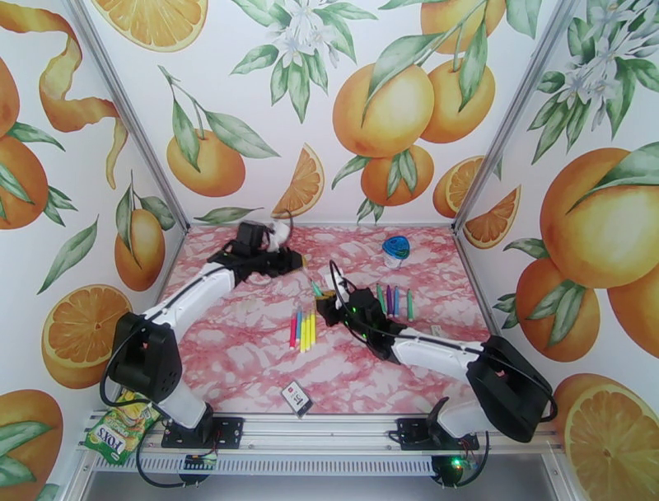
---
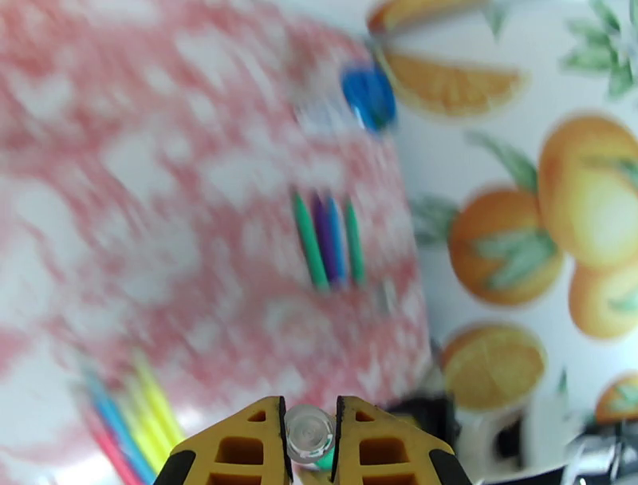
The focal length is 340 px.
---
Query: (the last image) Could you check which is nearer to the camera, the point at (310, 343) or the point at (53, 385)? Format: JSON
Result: {"answer": "point at (53, 385)"}
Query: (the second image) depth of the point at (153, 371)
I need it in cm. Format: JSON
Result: {"answer_cm": 24.2}
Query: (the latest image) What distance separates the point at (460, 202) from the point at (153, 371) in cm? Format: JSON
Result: {"answer_cm": 63.1}
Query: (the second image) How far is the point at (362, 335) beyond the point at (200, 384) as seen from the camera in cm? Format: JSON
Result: {"answer_cm": 20.7}
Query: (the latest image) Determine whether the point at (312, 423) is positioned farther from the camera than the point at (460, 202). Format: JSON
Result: {"answer": false}
